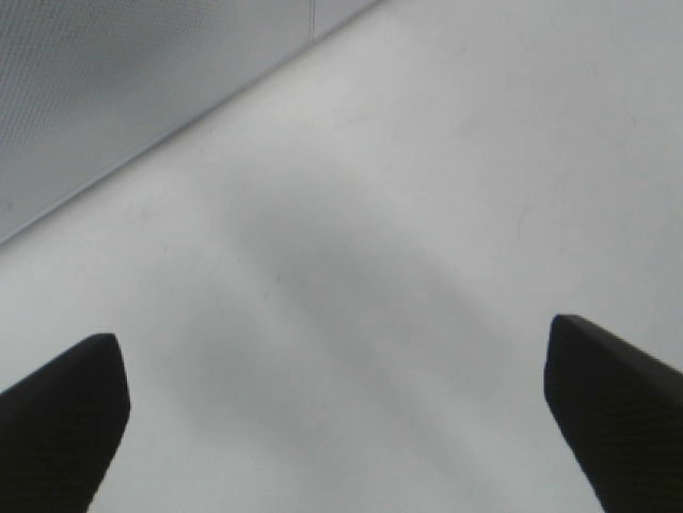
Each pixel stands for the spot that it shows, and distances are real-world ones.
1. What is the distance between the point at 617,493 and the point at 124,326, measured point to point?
236 mm
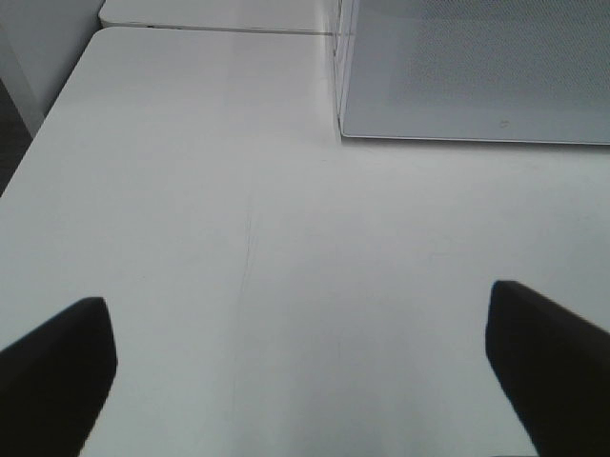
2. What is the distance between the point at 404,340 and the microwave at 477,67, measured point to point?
274 mm
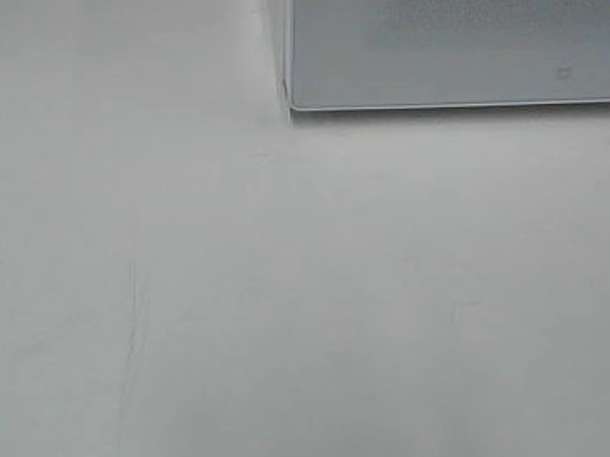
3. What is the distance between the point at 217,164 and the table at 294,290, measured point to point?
113 mm
